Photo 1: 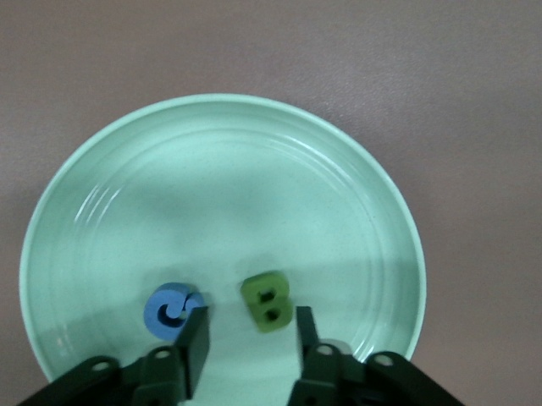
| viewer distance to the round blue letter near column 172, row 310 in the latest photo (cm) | 17.8 |
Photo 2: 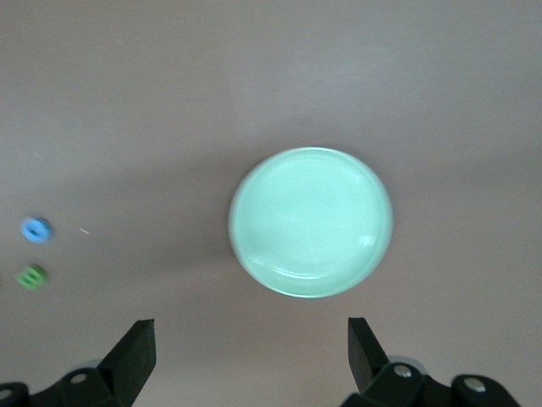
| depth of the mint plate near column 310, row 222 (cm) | 43.2 |
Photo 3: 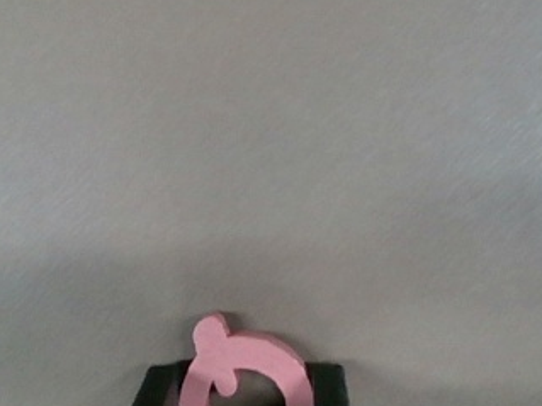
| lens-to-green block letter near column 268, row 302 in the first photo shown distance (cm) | 17.5 |
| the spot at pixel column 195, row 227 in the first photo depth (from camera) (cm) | 17.4 |
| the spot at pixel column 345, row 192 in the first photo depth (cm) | 16.6 |
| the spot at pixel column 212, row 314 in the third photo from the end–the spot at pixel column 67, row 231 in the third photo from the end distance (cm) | 8.7 |
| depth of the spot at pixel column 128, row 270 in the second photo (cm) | 45.8 |
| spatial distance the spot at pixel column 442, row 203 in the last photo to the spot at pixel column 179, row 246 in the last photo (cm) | 6.7 |
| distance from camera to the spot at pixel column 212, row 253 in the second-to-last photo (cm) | 44.9 |
